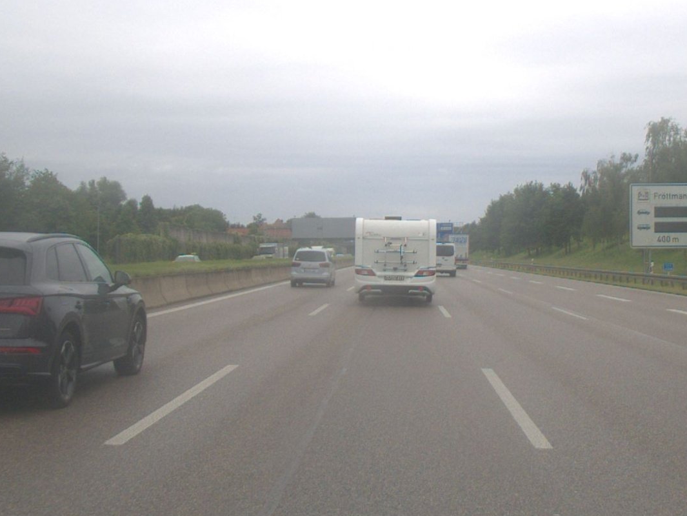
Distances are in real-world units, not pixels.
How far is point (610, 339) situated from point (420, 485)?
514 inches

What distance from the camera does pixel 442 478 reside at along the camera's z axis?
23.9ft

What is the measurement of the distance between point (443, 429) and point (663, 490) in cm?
270

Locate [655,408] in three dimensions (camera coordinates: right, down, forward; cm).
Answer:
(319, 147, 1048)

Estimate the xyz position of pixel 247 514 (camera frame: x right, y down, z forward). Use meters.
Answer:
(-0.56, 1.42, 6.13)

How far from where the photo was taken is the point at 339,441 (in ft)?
28.4

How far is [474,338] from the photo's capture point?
754 inches

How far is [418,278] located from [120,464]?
73.5 ft

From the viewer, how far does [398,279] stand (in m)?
30.1

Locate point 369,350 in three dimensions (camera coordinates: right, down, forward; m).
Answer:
(0.42, 1.42, 16.80)

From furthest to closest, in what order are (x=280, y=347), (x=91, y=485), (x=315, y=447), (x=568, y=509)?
(x=280, y=347)
(x=315, y=447)
(x=91, y=485)
(x=568, y=509)

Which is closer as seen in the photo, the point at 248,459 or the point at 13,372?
the point at 248,459

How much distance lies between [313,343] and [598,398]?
7400 mm

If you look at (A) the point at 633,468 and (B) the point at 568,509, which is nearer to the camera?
(B) the point at 568,509

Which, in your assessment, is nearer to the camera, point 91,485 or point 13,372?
point 91,485

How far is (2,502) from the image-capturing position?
654 cm

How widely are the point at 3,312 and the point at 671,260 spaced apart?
1863 inches

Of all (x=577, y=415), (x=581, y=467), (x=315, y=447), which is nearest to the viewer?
(x=581, y=467)

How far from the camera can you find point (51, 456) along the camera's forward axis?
8003mm

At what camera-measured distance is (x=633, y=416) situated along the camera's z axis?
32.7 feet

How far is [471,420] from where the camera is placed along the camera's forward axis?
382 inches

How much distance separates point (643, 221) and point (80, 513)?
2259 inches

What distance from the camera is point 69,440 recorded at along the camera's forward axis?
8.70 m
